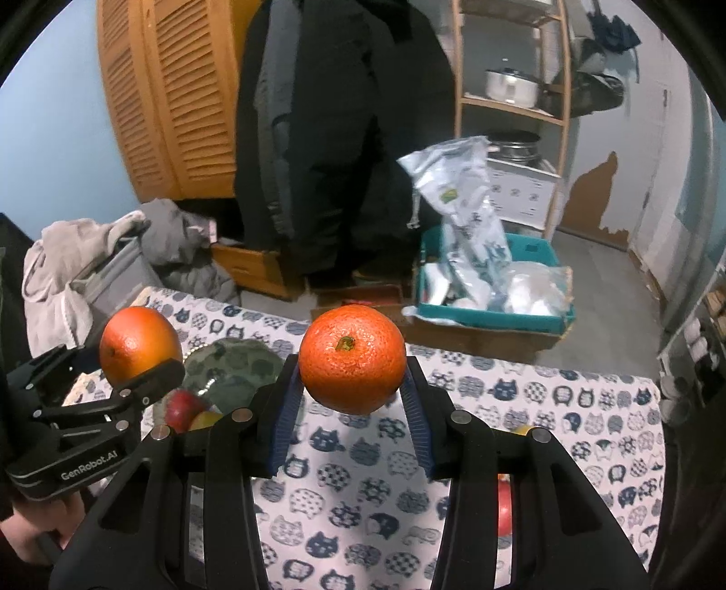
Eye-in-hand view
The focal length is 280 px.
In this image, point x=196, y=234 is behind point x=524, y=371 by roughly 19.6 inches.
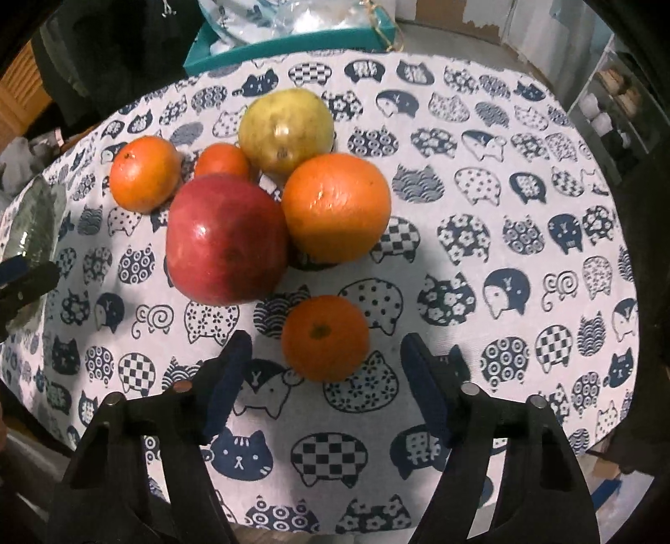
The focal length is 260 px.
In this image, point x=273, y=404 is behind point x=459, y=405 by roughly 2.7 inches.
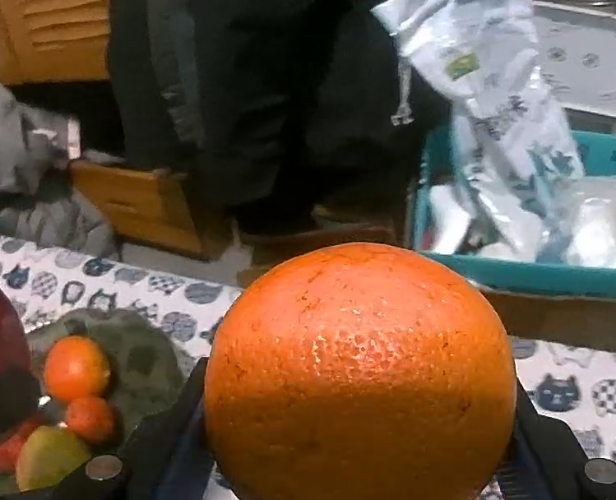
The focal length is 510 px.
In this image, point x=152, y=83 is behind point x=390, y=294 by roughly 23.6 inches.
